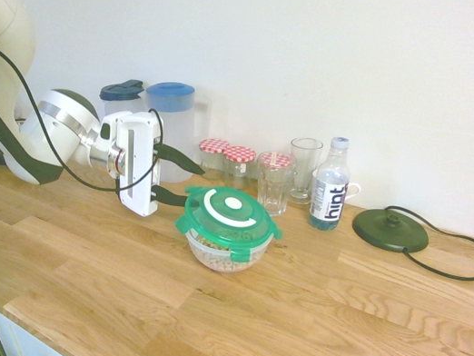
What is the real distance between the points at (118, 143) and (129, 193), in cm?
11.0
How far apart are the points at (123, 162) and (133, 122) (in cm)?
8.8
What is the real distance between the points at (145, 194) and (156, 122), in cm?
14.4
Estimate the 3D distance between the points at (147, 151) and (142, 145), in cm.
1.4
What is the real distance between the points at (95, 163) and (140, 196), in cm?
10.5
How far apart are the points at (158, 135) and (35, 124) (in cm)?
20.8
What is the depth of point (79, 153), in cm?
69.6
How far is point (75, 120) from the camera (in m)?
0.625
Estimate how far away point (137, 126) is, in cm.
62.7
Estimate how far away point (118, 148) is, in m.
0.671
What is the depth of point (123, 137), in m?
0.650
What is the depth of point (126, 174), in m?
0.690
